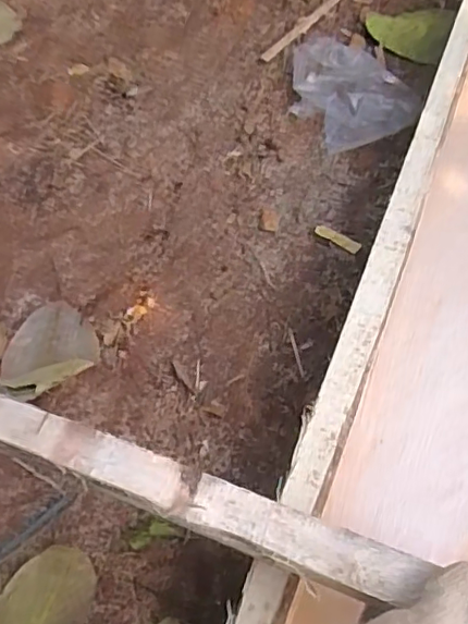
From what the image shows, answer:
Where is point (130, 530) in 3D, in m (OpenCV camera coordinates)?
(-0.096, 0.204, 0.566)

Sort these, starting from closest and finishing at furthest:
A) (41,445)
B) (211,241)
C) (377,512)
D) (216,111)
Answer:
(41,445)
(377,512)
(211,241)
(216,111)

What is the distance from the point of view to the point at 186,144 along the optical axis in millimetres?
817

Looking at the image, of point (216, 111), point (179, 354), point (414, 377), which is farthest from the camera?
point (216, 111)

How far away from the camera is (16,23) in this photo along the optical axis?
3.129 feet

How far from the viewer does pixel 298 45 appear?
0.872 m

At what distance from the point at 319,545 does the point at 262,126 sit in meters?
0.560

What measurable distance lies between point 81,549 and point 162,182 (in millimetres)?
438

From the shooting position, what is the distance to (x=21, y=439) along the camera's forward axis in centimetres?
46.3

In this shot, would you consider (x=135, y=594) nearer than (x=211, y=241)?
Yes

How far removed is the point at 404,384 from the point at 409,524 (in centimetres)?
13.4

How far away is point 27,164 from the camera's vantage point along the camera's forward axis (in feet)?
2.606

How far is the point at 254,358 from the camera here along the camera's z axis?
64.9 centimetres

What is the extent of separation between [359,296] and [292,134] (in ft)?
1.012

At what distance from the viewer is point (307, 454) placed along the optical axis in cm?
51.3

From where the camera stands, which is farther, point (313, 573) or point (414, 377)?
point (414, 377)

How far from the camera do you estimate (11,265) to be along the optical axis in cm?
72.3

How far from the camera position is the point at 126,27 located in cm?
92.7

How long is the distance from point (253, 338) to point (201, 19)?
1.754 feet

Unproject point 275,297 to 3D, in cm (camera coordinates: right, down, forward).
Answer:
(4.7, -1.4, 69.3)

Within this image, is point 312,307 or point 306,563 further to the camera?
point 312,307

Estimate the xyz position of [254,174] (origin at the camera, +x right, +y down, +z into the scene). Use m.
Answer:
(0.026, -0.166, 0.777)

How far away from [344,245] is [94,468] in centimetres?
39.8
